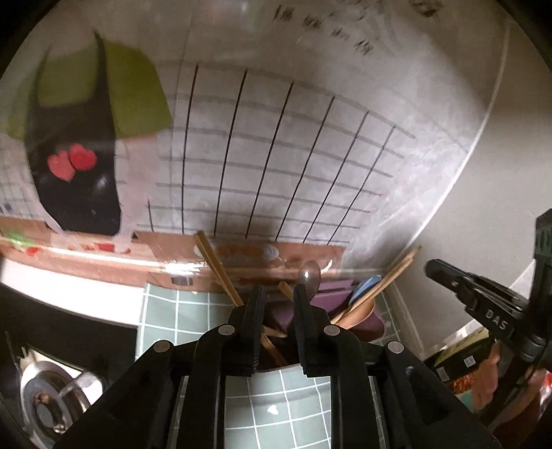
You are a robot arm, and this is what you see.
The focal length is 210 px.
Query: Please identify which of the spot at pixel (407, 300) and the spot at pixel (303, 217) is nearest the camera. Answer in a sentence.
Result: Out of the spot at pixel (407, 300) and the spot at pixel (303, 217), closest to the camera is the spot at pixel (303, 217).
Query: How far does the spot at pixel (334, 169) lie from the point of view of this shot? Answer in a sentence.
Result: Looking through the camera, the spot at pixel (334, 169) is about 22.0 cm away.
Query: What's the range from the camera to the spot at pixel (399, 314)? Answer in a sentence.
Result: In camera coordinates, the spot at pixel (399, 314) has a depth of 34.3 cm.
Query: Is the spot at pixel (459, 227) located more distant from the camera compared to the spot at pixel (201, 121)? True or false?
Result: True.
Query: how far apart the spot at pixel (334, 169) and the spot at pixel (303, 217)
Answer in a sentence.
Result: The estimated distance from the spot at pixel (303, 217) to the spot at pixel (334, 169) is 7.3 cm.
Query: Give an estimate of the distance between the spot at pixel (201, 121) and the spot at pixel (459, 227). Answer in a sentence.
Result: A straight line from the spot at pixel (201, 121) to the spot at pixel (459, 227) would be 38.5 cm long.
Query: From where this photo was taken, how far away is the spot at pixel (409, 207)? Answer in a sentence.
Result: The camera is separated from the spot at pixel (409, 207) by 28.5 cm.
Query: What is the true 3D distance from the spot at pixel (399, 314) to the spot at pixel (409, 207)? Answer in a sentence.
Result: The estimated distance from the spot at pixel (409, 207) to the spot at pixel (399, 314) is 21.0 cm.
